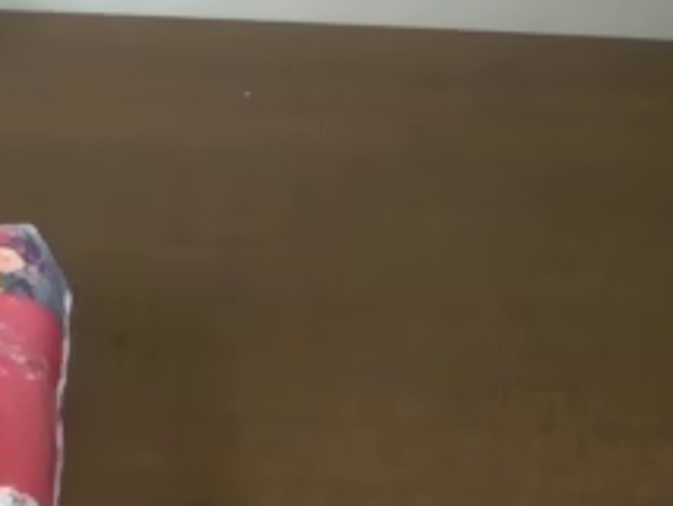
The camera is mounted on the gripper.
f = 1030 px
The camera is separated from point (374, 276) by 417 millimeters.
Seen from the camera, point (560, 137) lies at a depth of 528 millimeters.
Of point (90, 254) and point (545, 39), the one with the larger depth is point (545, 39).
